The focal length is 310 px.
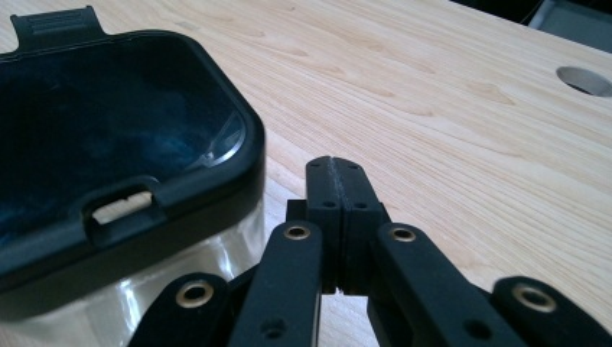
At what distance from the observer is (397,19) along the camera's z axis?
1.104 ft

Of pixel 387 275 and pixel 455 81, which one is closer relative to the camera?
pixel 387 275

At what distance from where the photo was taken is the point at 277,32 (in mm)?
293

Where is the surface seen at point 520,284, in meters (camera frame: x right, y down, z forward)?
(0.041, 0.021, 0.059)

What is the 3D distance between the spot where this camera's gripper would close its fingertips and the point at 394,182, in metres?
0.084

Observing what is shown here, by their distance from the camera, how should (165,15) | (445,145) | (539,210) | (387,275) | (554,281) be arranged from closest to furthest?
1. (387,275)
2. (554,281)
3. (539,210)
4. (445,145)
5. (165,15)

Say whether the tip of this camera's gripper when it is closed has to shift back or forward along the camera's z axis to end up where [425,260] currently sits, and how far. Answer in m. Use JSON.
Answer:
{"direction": "back", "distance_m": 0.049}

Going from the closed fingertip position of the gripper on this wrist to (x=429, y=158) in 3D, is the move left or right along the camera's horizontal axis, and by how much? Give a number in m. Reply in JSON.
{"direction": "right", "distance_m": 0.070}

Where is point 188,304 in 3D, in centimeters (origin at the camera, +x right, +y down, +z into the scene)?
(-2.1, 2.3, 5.6)

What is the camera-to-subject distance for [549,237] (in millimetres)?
168

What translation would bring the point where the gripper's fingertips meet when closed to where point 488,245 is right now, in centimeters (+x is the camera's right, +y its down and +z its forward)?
(8.6, 3.1, 4.9)

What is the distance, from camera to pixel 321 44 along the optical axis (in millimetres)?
285

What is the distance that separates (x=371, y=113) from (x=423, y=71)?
83 mm

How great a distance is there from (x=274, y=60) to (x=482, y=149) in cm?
17.2

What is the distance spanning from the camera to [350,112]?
224 millimetres

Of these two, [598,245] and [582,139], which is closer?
[598,245]

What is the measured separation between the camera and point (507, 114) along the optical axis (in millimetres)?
238

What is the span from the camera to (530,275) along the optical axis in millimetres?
152

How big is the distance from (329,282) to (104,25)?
31.2 centimetres

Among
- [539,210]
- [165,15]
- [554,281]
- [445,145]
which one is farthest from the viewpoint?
[165,15]

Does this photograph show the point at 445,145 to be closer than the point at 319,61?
Yes

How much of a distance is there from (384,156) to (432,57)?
0.489 feet

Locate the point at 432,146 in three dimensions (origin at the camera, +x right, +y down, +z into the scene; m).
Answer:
(0.084, -0.017, 0.208)

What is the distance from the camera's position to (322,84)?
9.56 inches

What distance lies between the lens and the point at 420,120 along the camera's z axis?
224mm

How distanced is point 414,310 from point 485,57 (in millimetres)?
318

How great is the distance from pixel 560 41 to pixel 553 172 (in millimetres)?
226
